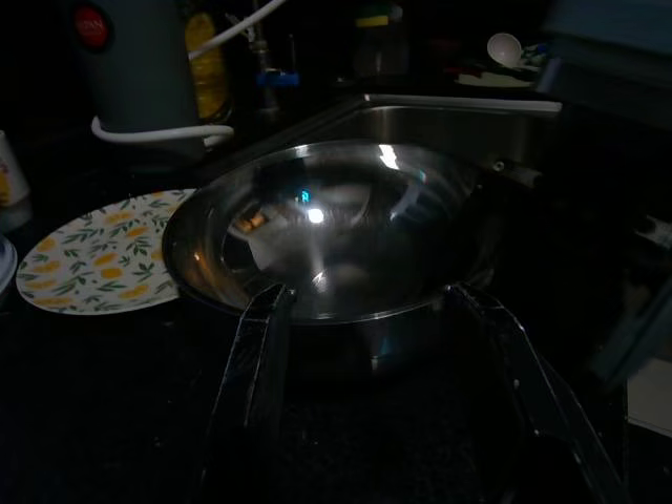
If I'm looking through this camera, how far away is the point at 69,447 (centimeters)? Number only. 20
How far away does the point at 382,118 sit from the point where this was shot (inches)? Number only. 33
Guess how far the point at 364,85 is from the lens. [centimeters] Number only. 90
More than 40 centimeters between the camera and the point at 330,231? No.
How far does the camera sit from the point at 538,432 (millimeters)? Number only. 62
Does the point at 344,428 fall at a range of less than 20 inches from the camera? Yes.
